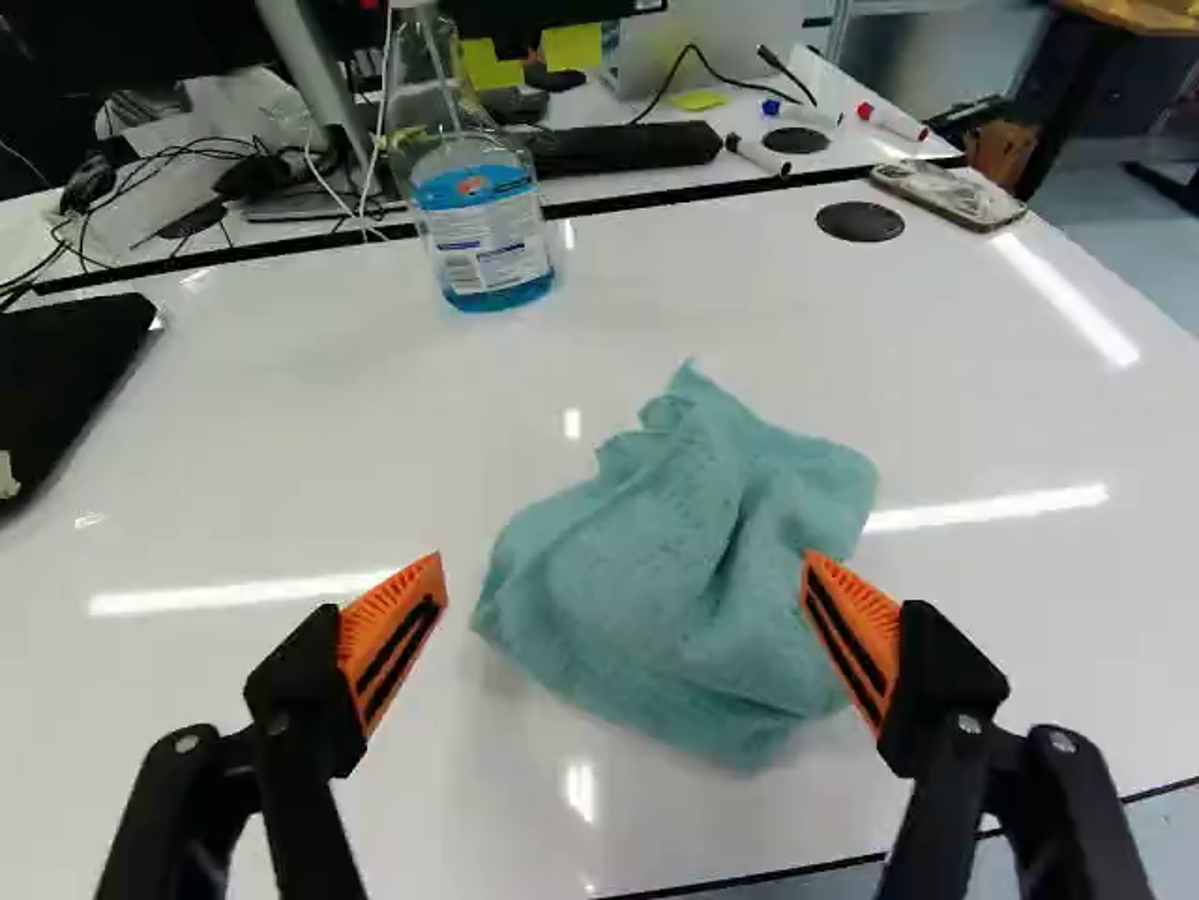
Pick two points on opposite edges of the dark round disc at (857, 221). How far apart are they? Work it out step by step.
Physical size ~ 9.0 cm
Endpoints: (817, 221), (903, 221)
Size in the image = 903 - 817 = 86 px
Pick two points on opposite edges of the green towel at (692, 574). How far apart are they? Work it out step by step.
Physical size ~ 19.7 cm
Endpoints: (617, 721), (771, 425)
Size in the image = sqrt((771 - 617)**2 + (721 - 425)**2) = 334 px
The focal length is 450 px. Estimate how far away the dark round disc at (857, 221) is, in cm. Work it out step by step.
Depth = focal length * physical size / size in the image = 450 * 9.0 / 86 = 47.1 cm
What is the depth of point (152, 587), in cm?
27.1
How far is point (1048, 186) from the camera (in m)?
2.046
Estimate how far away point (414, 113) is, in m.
0.322
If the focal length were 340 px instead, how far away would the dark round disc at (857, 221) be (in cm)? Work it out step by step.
Depth = focal length * physical size / size in the image = 340 * 9.0 / 86 = 35.6 cm
